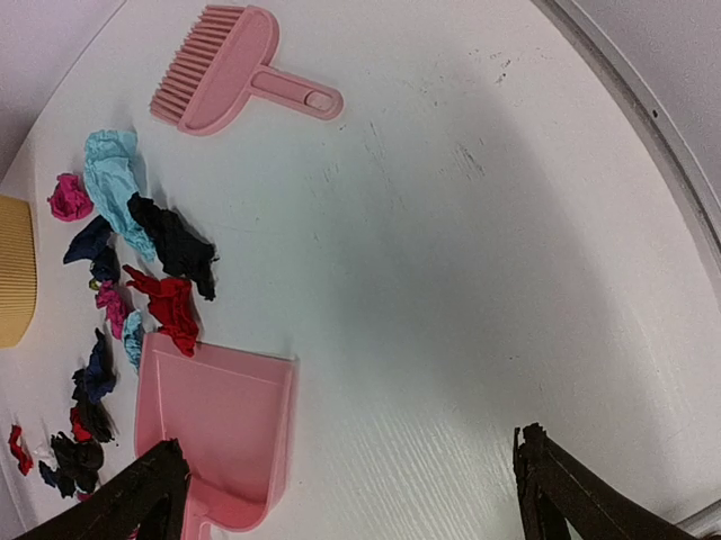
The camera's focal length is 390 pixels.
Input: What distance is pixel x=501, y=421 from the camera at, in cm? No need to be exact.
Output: 19 cm.
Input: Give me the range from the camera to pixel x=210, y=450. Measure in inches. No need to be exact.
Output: It's about 10 in away.
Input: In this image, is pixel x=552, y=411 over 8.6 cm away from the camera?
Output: yep
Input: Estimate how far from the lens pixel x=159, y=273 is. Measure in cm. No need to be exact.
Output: Depth: 29 cm.
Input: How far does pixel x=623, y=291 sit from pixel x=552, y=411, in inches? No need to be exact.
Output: 3 in or so.
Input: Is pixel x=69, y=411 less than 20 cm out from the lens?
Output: nope
